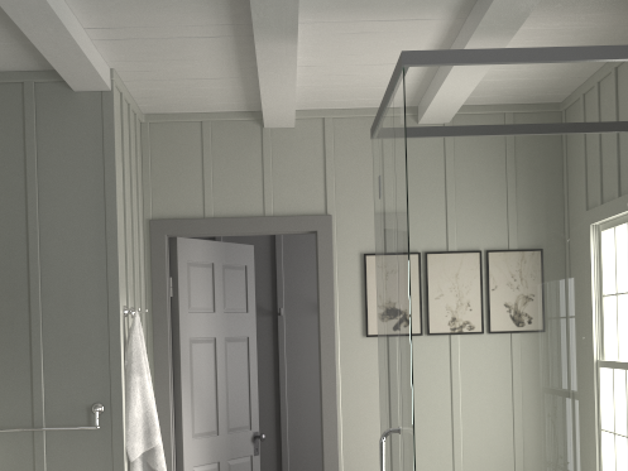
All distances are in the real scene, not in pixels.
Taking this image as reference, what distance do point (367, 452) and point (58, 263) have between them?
2.06 metres

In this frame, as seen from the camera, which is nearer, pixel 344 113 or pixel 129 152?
pixel 129 152

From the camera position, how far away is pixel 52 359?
16.7ft

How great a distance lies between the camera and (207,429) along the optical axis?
20.8 ft

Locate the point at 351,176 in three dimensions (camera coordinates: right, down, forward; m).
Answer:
(0.21, -0.32, 6.25)

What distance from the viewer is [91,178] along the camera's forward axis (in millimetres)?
5182

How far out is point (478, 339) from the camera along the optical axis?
330 centimetres

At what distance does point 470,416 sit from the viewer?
10.8 feet

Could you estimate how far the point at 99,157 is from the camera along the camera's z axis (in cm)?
519

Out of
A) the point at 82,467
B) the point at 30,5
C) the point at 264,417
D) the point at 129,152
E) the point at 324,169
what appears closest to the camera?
the point at 30,5

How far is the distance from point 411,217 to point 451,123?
305 millimetres

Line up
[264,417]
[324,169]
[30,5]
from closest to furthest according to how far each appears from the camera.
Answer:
1. [30,5]
2. [324,169]
3. [264,417]

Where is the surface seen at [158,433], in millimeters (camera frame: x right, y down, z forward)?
(-737, 938, 5220)

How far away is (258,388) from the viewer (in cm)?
742

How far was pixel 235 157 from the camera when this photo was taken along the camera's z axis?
624 cm

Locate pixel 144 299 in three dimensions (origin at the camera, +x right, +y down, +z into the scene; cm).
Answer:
(-93, 35, 610)

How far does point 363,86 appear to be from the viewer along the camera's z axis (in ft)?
18.8

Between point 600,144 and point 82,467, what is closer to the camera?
point 600,144

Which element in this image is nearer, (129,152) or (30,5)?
(30,5)

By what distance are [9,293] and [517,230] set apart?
270cm

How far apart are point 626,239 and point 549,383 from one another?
1.59 feet

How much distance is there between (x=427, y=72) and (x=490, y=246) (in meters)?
0.55

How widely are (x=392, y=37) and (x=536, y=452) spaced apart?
7.10 feet
